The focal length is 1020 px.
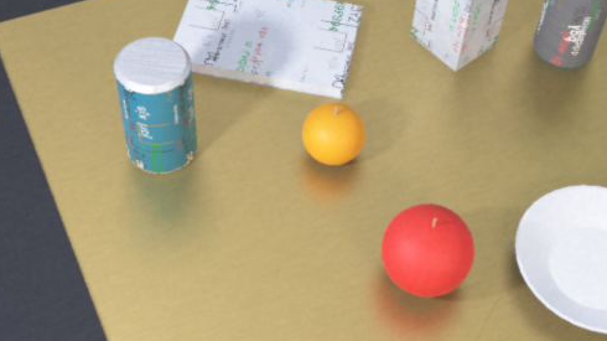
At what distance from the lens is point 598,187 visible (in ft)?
3.114

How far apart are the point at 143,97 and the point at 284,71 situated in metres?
0.198

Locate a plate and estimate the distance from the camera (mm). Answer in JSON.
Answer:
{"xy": [601, 259], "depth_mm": 924}

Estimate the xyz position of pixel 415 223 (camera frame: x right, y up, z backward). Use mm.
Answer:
(94, -45, -858)

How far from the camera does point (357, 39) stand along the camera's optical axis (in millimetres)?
1087

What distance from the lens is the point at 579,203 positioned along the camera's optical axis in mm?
947

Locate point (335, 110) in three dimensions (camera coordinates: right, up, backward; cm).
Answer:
(2.9, 5.5, -94.4)

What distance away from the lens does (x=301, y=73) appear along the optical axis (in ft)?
3.393

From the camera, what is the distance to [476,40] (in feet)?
3.438

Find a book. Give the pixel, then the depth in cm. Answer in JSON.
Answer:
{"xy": [269, 36], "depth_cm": 106.4}

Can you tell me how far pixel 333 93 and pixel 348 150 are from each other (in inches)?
4.03

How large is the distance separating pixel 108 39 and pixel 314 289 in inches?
14.35

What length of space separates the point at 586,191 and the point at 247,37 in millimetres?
378

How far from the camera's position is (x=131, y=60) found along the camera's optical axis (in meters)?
0.891

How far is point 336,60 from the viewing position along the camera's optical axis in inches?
41.24

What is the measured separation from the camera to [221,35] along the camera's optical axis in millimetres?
1062

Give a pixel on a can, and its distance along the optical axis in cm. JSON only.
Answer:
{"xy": [577, 4], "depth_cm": 99.7}
